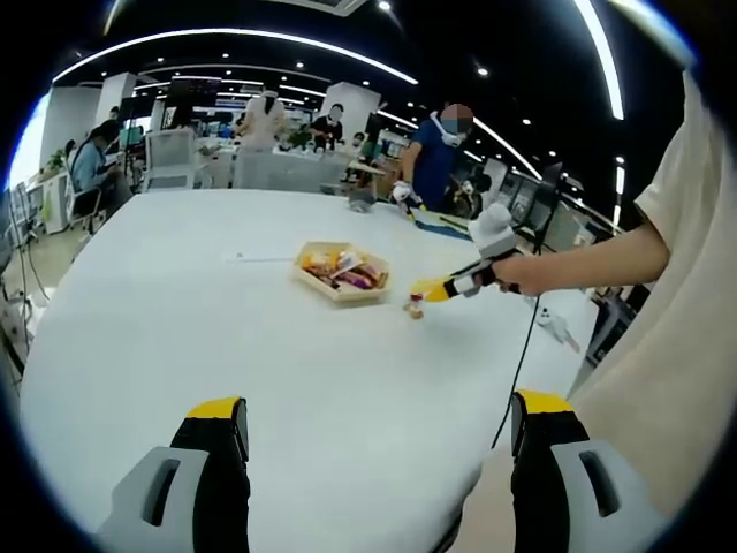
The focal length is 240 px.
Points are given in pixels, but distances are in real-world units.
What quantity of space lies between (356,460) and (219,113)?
7.118 metres

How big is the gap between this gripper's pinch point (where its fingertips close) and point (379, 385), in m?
0.205

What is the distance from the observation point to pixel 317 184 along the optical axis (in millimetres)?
1210

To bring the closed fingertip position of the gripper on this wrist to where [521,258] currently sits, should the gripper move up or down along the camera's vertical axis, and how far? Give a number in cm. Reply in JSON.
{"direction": "up", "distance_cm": 8.9}

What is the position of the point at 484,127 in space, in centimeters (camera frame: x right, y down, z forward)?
(241.1, -345.2, 417.1)

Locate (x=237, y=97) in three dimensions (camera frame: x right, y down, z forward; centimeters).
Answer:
(-342.9, -468.1, 403.6)

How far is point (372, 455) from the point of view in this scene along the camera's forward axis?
22.1 cm

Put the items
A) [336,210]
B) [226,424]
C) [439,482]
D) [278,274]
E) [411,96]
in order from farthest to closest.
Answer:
1. [411,96]
2. [336,210]
3. [278,274]
4. [439,482]
5. [226,424]

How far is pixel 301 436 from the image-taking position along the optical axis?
0.218 m

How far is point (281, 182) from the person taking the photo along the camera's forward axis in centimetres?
106.4

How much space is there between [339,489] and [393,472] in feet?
0.206

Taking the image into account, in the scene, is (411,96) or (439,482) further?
(411,96)

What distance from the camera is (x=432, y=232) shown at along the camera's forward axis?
1068 mm

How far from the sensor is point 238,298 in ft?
1.195

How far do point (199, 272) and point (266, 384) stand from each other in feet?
0.905

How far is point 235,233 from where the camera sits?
0.548 m

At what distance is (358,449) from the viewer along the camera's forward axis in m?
0.224

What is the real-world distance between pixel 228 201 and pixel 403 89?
17.778ft

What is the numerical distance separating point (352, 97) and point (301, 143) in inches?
128.12

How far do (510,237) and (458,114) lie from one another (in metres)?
1.332

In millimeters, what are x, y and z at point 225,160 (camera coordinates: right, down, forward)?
(-1542, -1274, 1939)

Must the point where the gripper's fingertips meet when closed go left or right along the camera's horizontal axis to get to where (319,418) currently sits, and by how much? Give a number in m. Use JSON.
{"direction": "left", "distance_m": 0.060}

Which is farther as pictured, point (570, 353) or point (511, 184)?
point (511, 184)

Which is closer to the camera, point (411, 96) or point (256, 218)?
point (256, 218)

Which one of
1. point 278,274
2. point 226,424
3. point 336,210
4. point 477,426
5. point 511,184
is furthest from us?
point 511,184

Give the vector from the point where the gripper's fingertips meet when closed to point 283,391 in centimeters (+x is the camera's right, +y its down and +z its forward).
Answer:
(-10.6, 7.8, 13.6)

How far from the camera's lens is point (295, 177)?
1111 mm
